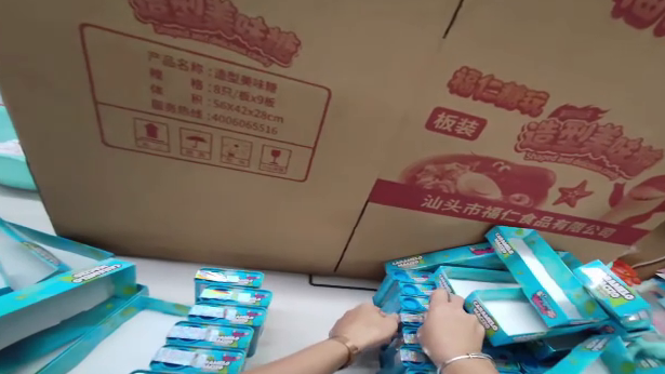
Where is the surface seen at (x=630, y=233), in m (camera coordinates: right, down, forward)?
(0.558, 0.109, 0.553)

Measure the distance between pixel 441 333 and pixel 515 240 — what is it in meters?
0.302

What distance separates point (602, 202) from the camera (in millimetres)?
505

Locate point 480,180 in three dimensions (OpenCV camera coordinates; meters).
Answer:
(0.217, -0.014, 0.480)

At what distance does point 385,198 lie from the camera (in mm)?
502

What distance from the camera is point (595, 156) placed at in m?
0.457

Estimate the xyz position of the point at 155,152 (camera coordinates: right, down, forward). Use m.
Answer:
(-0.212, -0.050, 0.465)

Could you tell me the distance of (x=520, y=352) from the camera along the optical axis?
0.396 metres

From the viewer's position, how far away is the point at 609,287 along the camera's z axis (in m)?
0.340

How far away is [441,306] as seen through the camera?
0.383 meters

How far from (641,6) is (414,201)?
0.362 metres

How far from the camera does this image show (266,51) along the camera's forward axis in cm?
39.2

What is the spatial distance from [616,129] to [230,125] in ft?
1.638

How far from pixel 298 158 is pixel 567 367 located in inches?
18.56

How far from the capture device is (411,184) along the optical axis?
18.97 inches

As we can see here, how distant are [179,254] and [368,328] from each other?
354 millimetres

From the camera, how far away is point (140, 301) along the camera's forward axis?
466 millimetres
